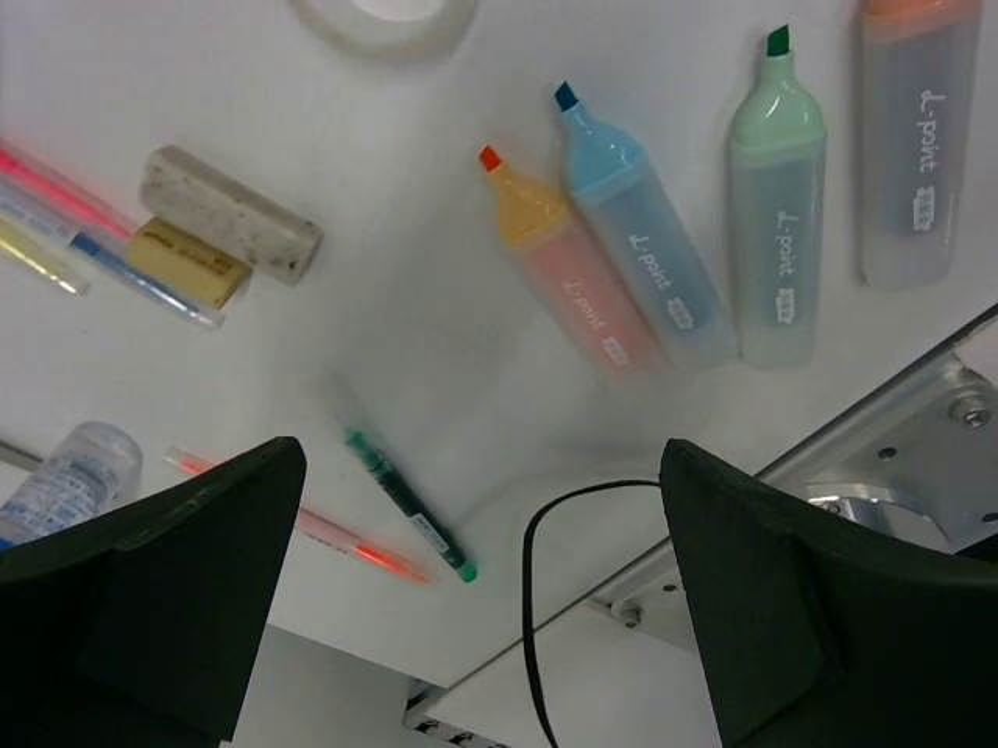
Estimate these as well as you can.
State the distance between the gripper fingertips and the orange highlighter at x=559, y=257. approx. 7.2 centimeters
